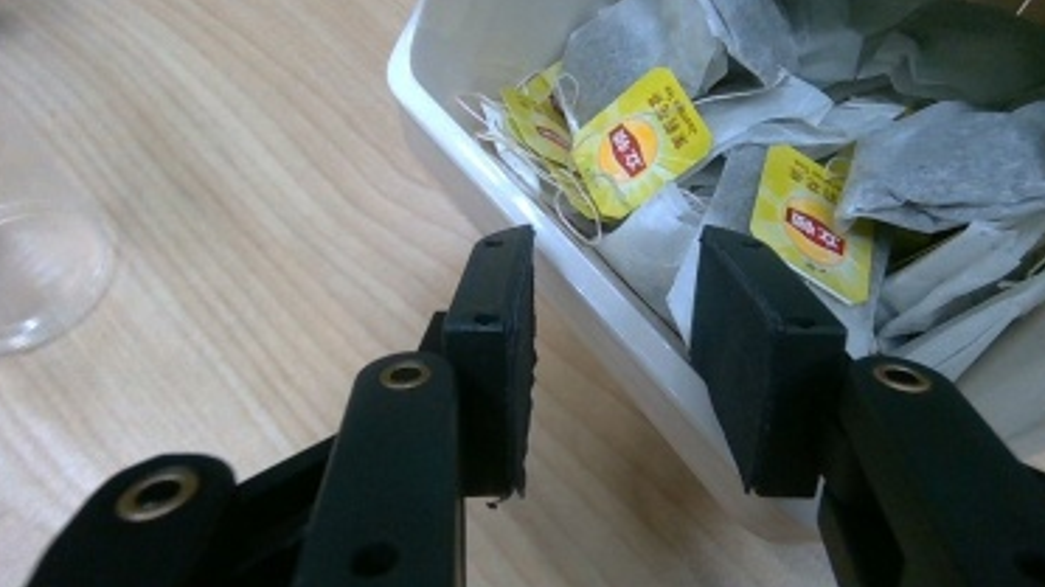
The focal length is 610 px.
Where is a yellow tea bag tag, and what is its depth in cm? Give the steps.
Pixel: (641, 144)
Edge pixels: (585, 183), (690, 104)
Apparent span = sqrt((690 - 585)^2 + (183 - 104)^2) = 131 px
Physical span: about 3.4 cm
Distance from the camera = focal length * physical span / apparent span = 610 * 3.4 / 131 = 15.8 cm
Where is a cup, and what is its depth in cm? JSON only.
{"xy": [37, 242], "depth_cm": 17.4}
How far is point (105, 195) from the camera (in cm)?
18.5
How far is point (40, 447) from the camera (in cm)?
14.4
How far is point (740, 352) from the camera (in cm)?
8.2
